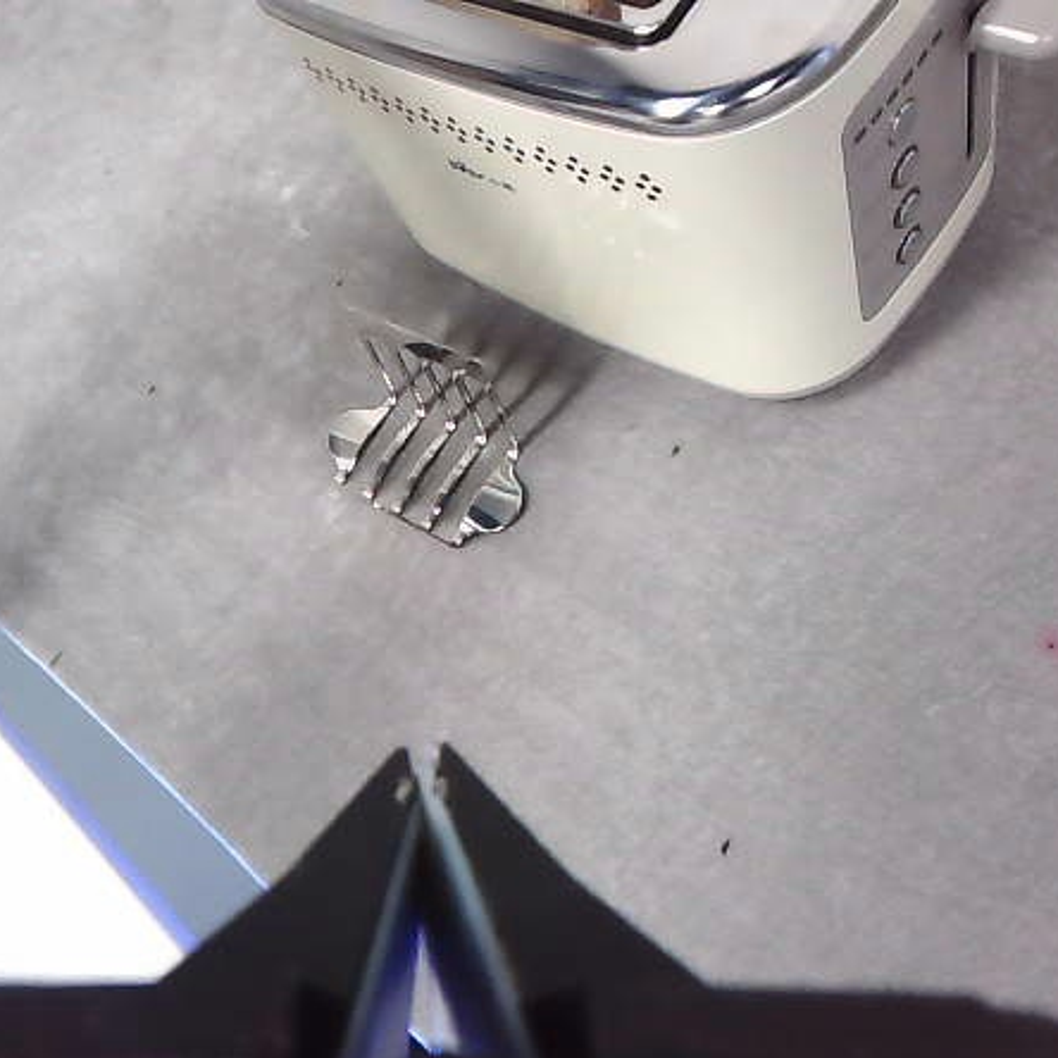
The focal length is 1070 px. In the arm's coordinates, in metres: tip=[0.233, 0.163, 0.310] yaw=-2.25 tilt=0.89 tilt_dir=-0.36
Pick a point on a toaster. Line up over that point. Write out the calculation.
Toaster: pixel (725, 189)
Going straight down, the gripper lands at: (724, 1015)
Error right in the image ≈ 0.043 m
Error up in the image ≈ 0.213 m
Image right, in the arm's axes = (cos(yaw), sin(yaw)) = (cos(-2.25), sin(-2.25)) = (-0.628, -0.778)
Image up, in the arm's axes = (-sin(yaw), cos(yaw)) = (0.778, -0.628)
Move = error right · image right + error up · image up = 0.043 · (-0.628, -0.778) + 0.213 · (0.778, -0.628) = (0.139, -0.167) m
Target = tip + move = (0.233, 0.163) + (0.139, -0.167) = (0.372, -0.004) m
Distance to move = √(0.139² + (-0.167)²) = 0.217 m
Lined up before the move (within 0.02 m)? 0.217 ≥ 0.02, so no
